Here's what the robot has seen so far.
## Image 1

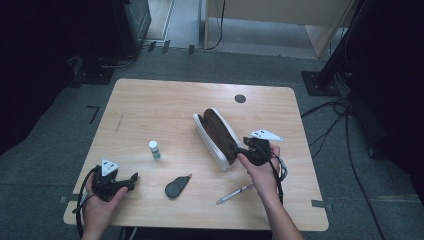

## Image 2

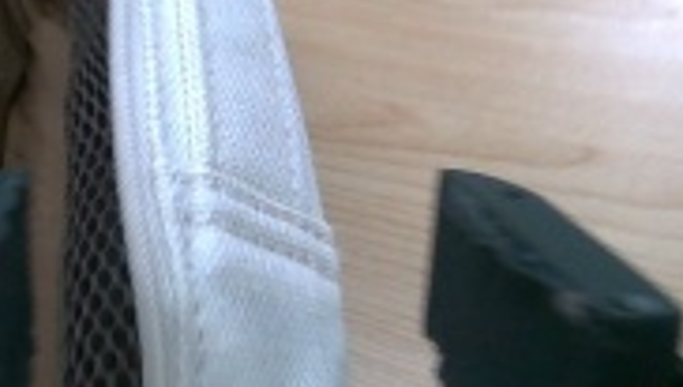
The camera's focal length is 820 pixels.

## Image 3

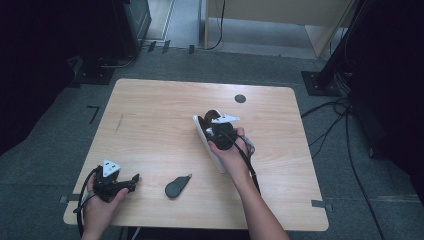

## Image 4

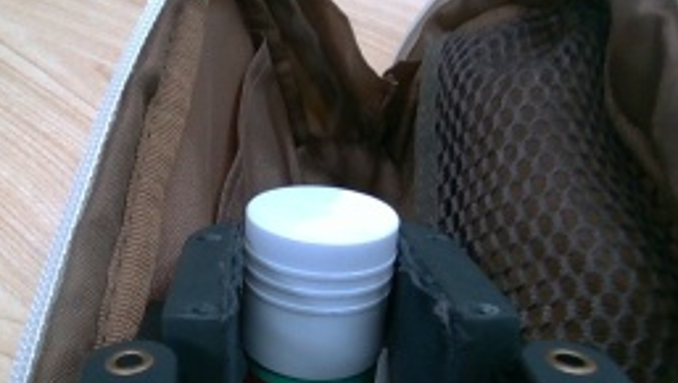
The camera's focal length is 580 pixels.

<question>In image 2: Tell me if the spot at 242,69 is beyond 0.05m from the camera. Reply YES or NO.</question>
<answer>YES</answer>
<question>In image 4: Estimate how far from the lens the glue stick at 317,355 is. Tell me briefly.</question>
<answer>0.086m.</answer>
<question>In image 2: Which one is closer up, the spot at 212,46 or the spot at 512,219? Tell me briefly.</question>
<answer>The spot at 512,219, by the look of it.</answer>
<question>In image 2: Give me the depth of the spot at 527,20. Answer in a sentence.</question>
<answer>It's about 0.257m away.</answer>
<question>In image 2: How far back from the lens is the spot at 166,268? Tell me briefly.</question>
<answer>0.094m, roughly.</answer>
